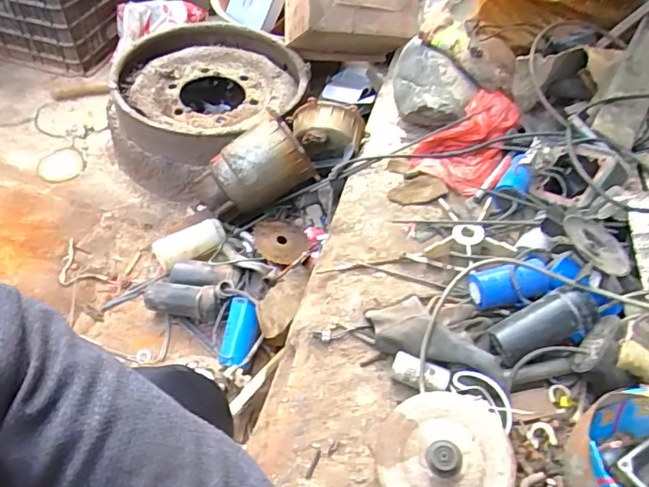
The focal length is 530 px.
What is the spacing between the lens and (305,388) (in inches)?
26.56

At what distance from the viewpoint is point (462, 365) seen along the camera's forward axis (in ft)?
2.062

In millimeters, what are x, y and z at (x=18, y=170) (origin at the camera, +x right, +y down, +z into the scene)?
(-650, -155, 1119)

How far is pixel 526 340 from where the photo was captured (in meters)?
0.645

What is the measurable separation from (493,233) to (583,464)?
0.363 meters

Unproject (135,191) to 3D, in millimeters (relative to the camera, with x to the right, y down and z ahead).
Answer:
(-399, -111, 1116)

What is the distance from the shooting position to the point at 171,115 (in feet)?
3.666

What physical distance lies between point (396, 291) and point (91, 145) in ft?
2.701

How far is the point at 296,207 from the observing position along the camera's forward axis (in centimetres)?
102.4

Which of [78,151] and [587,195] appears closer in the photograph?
[587,195]

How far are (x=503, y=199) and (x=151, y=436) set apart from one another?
695 millimetres

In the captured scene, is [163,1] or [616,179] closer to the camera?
[616,179]

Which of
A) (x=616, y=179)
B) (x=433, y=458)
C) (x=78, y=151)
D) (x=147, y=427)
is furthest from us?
(x=78, y=151)

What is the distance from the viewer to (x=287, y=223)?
0.986 metres

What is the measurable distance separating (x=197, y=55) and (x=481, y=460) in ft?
3.478

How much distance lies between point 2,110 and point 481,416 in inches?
49.36

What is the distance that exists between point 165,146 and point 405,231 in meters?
0.514

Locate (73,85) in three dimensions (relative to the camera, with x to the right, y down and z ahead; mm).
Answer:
(-637, -401, 1337)

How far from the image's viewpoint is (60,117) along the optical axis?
1.275 metres

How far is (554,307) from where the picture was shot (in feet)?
2.141

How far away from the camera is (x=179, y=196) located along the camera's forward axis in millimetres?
1076

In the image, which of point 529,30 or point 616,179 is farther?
point 529,30

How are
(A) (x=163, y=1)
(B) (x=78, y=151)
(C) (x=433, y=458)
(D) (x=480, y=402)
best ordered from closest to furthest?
(C) (x=433, y=458) → (D) (x=480, y=402) → (B) (x=78, y=151) → (A) (x=163, y=1)
